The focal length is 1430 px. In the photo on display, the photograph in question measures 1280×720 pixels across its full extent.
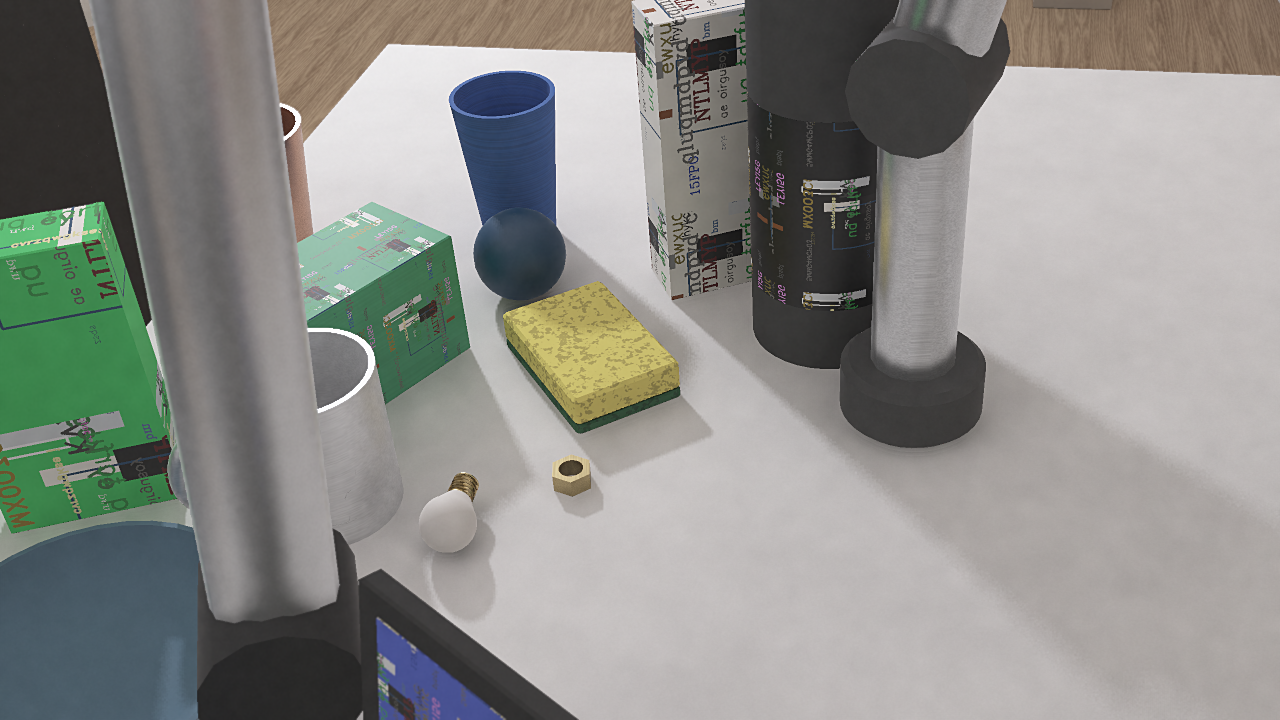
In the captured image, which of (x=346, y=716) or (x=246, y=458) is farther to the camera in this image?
(x=346, y=716)

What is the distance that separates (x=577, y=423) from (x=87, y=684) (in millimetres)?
276

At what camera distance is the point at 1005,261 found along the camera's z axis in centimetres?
88.7

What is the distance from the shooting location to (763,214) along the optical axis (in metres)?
0.78

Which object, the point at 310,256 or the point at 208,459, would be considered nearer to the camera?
the point at 208,459

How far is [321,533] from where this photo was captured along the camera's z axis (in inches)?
17.91

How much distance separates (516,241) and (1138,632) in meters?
0.41

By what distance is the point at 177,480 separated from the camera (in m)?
0.69

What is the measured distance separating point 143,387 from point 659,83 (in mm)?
317

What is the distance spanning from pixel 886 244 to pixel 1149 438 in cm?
17.9

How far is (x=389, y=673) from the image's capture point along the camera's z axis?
16.13 inches

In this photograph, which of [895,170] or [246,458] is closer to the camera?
[246,458]

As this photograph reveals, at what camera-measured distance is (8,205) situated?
1205 millimetres

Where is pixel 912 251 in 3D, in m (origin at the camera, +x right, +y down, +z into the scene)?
(0.132, -0.053, 0.694)

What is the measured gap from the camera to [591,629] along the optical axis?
2.181 ft

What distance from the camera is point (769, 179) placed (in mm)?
757

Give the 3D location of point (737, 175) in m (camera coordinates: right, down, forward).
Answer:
(0.057, -0.108, 0.841)
